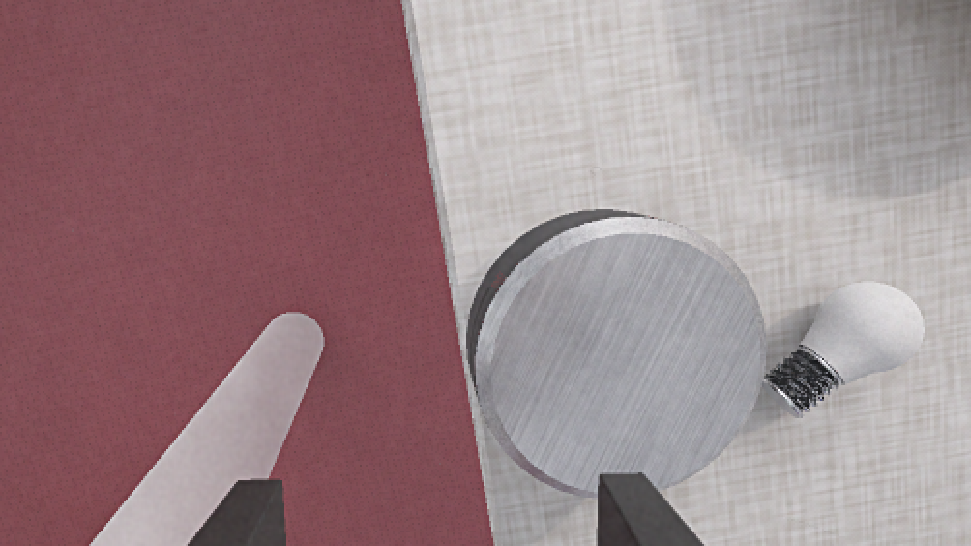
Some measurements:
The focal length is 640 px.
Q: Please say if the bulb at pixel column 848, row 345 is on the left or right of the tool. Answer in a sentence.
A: To line up with the bulb at pixel column 848, row 345, the gripper must shift right.
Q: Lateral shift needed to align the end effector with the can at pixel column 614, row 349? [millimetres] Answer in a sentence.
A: The left-right offset of the can at pixel column 614, row 349 with respect to the end effector is 49 millimetres to the right.
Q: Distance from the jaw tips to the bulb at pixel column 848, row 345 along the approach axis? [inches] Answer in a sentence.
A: In the pointing direction, the distance still to close between the jaws and the bulb at pixel column 848, row 345 is 2.6 inches.
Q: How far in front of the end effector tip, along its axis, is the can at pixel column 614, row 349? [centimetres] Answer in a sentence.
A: Depth-wise, along the approach, the can at pixel column 614, row 349 lies in front of the fingers by 5.0 centimetres.
